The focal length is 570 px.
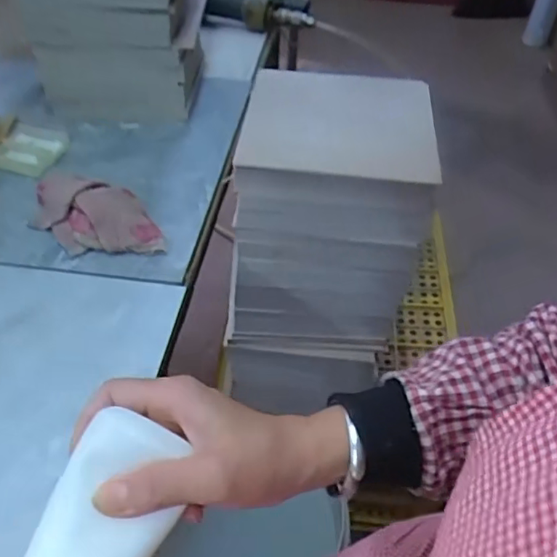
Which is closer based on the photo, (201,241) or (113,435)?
(113,435)

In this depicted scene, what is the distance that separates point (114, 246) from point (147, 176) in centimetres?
12.9

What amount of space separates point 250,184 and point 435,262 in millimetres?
659

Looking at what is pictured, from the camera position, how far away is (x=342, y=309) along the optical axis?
0.662 metres

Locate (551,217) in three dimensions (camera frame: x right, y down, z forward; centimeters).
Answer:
(87.8, -19.5, 183.8)

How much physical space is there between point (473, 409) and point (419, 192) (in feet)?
0.803

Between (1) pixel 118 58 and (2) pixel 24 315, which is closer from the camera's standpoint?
(2) pixel 24 315

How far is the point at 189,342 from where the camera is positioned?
1.384 m

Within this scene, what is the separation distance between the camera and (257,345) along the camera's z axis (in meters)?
0.709

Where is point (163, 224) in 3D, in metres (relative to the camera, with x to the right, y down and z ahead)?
(-0.117, -0.055, 0.583)

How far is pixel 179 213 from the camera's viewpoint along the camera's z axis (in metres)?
0.597

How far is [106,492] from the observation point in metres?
0.286

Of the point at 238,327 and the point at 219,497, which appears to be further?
the point at 238,327

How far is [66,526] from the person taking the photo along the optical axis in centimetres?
28.0

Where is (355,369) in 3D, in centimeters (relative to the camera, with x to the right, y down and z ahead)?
(9.8, 11.6, 72.7)

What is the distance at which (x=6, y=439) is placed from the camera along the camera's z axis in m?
0.430

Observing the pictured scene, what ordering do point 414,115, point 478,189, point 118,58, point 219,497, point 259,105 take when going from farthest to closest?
point 478,189, point 118,58, point 414,115, point 259,105, point 219,497

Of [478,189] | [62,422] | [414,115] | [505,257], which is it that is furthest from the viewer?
[505,257]

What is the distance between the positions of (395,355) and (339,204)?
0.500m

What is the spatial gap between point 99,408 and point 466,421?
215 millimetres

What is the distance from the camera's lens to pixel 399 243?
1.883 ft

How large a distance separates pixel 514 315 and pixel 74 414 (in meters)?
1.755

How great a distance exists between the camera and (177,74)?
0.693 m
